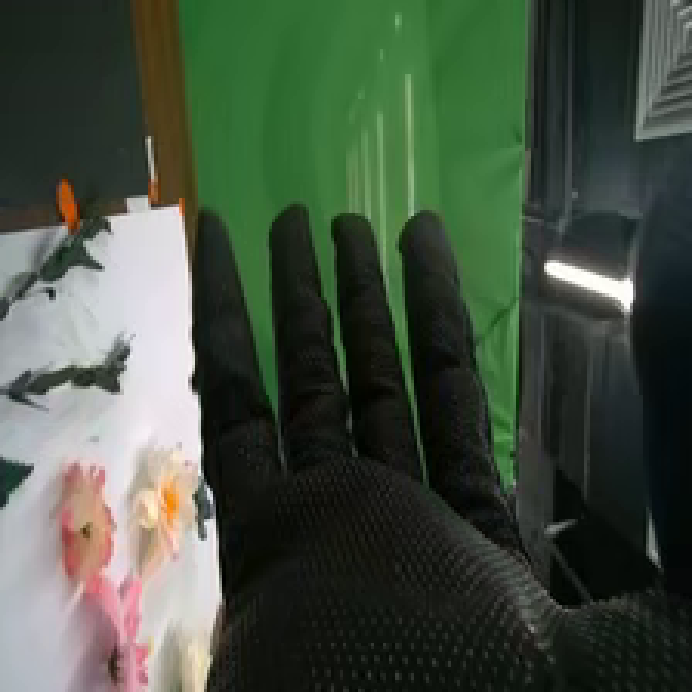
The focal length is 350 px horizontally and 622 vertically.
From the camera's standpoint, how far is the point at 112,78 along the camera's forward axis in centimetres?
31.7

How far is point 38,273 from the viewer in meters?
0.221

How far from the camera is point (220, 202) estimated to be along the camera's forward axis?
1.866 feet

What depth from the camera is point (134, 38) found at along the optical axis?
360 mm

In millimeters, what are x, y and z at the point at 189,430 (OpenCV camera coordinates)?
(-196, 61, 428)

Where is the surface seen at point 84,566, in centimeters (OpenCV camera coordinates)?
(-18.2, 8.6, 23.8)

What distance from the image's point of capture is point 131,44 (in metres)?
0.352

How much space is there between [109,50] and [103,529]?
0.239m

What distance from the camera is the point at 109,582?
0.265 metres

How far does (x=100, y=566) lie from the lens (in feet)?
0.806

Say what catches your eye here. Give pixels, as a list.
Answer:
- cream flower [162,508]

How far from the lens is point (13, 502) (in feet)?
0.651
